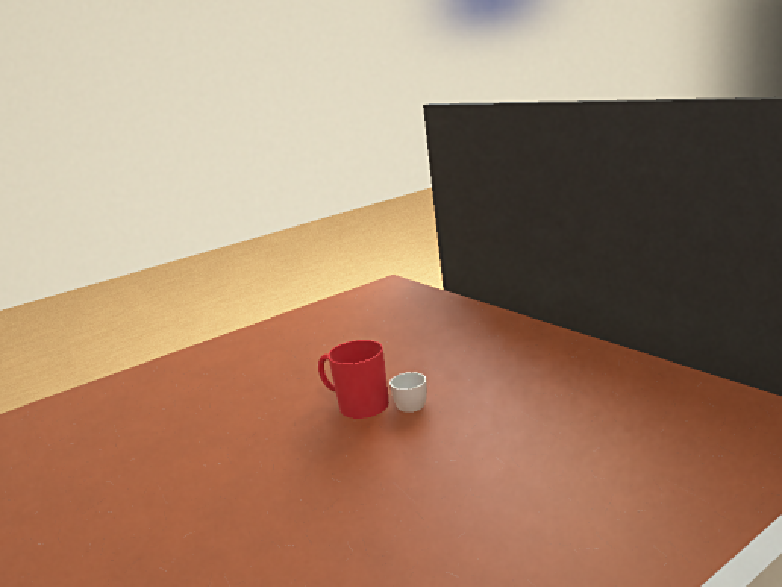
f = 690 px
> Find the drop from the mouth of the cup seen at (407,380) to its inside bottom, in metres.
0.036
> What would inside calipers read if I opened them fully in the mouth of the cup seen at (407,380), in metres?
0.052
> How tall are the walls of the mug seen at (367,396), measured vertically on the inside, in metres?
0.089
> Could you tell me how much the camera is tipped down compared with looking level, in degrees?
20
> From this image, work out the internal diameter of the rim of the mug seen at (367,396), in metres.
0.080
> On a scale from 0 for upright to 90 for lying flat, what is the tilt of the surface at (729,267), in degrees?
0
